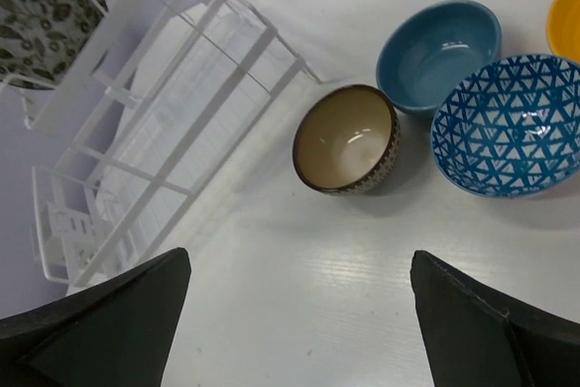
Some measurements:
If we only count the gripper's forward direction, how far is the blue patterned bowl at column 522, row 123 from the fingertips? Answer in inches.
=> 7.3 in from the fingertips.
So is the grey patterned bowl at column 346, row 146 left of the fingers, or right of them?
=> Right, that's it.
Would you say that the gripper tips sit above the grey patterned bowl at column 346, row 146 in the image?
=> No.
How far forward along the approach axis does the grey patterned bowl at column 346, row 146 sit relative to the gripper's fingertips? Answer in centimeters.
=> About 24.5 cm along the axis.
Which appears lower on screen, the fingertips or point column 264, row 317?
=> Point column 264, row 317 is lower in the shot.
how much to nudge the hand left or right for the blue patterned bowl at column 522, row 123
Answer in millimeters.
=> 182 mm right, approximately.
